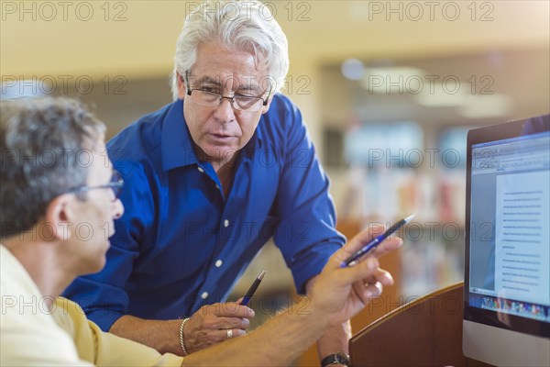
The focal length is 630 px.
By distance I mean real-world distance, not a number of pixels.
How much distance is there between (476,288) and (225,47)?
0.71 metres

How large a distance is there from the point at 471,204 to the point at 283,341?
425 millimetres

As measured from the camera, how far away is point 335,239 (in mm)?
1599

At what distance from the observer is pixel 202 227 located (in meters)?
1.56

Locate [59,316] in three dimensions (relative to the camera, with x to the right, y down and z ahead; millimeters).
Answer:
(-382, 236, 1123)

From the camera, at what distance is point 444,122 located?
1012 cm

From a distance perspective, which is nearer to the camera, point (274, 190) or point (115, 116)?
point (274, 190)

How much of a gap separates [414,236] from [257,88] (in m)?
3.76

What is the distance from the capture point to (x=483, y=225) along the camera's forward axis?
1127mm

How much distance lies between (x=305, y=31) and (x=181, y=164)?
4.29 metres

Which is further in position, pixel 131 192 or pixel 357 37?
pixel 357 37

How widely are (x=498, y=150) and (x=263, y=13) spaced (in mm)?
652

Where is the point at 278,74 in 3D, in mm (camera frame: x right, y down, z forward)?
(7, -251, 1466)

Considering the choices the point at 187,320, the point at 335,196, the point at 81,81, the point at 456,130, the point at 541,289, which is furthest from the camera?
the point at 456,130

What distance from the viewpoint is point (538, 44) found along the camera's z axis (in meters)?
5.72

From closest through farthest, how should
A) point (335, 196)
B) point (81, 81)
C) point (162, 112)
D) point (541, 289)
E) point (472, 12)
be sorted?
point (541, 289)
point (162, 112)
point (472, 12)
point (335, 196)
point (81, 81)

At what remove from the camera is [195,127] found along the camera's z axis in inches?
57.8

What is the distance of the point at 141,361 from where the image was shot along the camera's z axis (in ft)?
3.77

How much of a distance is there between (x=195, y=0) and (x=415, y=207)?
2.22 meters

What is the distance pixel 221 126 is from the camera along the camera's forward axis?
1424mm

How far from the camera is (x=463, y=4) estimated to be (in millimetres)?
4574

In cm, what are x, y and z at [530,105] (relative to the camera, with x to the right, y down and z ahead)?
(343, -104, 851)

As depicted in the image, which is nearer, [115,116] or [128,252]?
[128,252]
